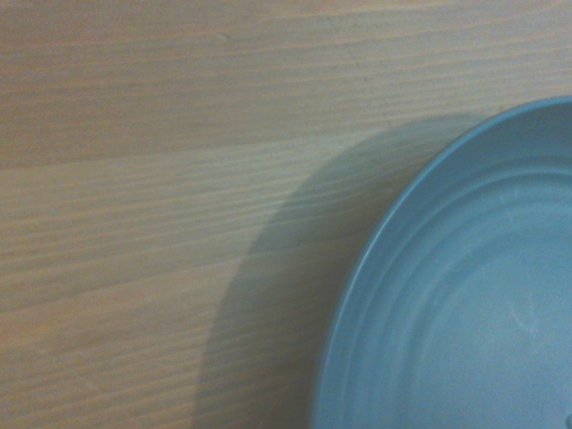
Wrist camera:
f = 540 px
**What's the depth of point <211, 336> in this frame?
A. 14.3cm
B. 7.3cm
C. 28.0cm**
A.

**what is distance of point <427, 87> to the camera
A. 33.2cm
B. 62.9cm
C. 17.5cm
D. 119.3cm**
C.

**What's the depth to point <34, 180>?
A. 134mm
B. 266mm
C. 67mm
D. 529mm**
A.

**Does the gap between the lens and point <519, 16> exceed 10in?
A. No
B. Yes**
A.

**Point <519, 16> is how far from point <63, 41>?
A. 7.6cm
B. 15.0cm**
B.

